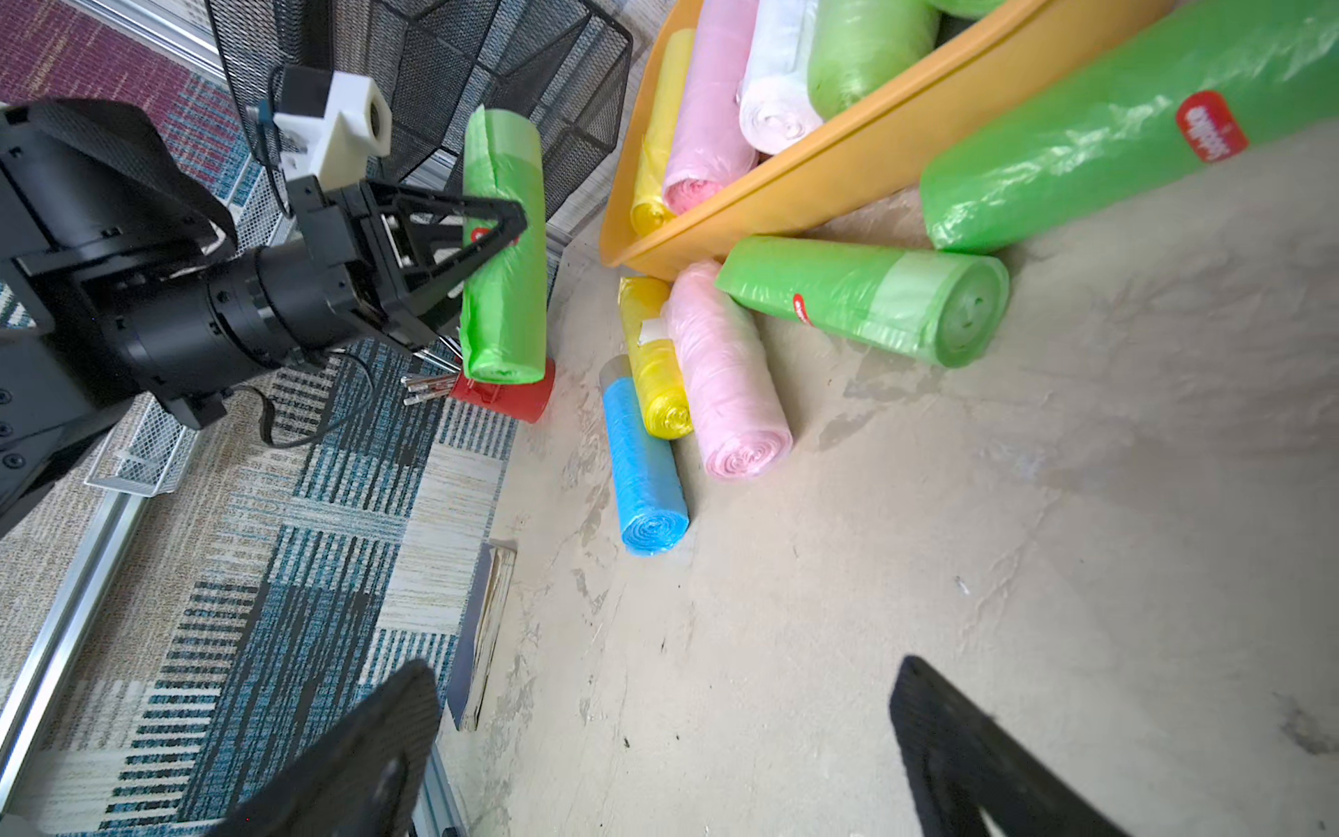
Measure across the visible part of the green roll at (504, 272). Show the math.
Actual size ≈ 15.2 cm
Edge pixels: (502, 384), (509, 111)
Size in the image = √((509 − 502)² + (384 − 111)²) = 273 px
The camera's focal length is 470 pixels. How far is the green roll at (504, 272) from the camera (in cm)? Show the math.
Depth = focal length × actual size / size in the image = 470 × 15.2 / 273 = 26.2 cm
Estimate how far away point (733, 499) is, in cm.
29.5
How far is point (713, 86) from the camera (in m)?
0.275
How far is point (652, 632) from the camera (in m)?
0.323
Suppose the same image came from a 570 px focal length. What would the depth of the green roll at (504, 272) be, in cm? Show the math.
Depth = focal length × actual size / size in the image = 570 × 15.2 / 273 = 31.7 cm
